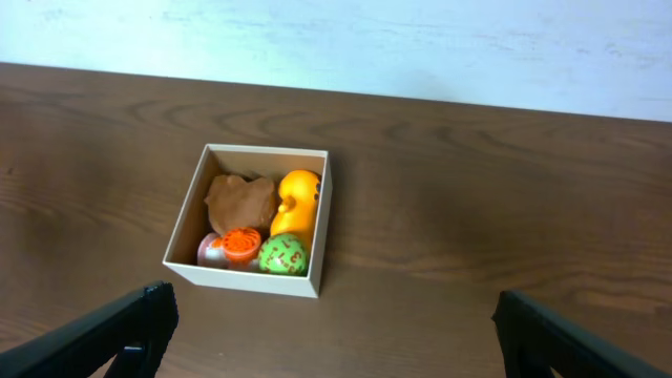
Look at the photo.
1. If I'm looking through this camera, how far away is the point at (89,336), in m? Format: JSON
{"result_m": 0.067}
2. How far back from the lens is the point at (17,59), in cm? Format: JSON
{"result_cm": 78.8}
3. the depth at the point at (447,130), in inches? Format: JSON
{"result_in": 24.6}
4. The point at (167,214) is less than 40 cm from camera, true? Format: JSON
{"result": false}
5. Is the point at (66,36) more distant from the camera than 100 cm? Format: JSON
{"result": false}
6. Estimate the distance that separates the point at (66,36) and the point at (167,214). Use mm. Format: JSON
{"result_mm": 464}
